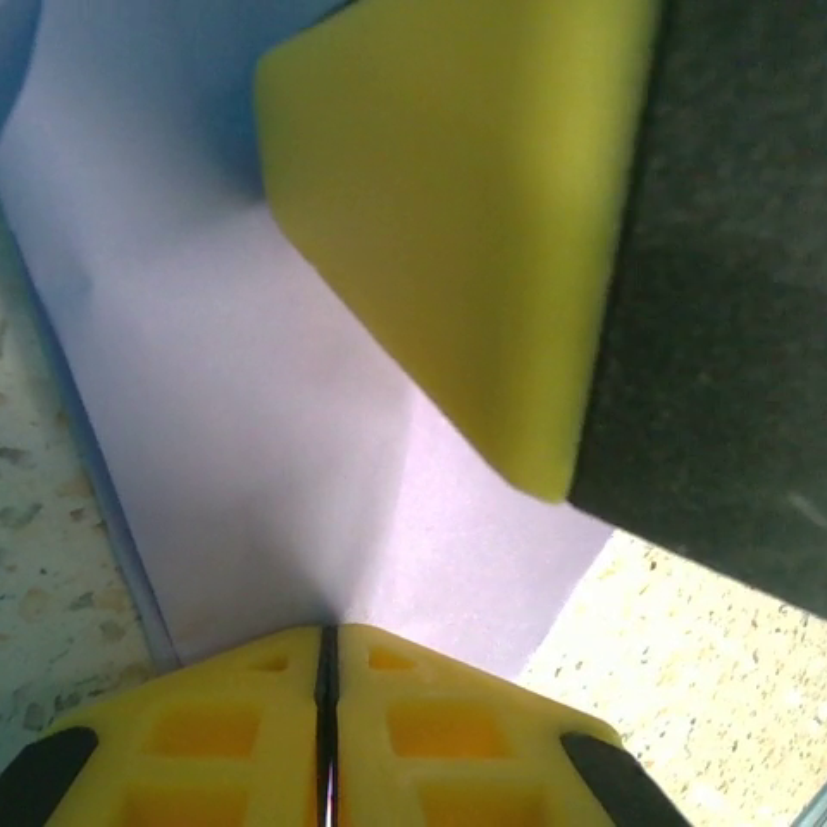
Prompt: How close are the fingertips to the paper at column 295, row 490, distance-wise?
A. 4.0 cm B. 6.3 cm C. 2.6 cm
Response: C

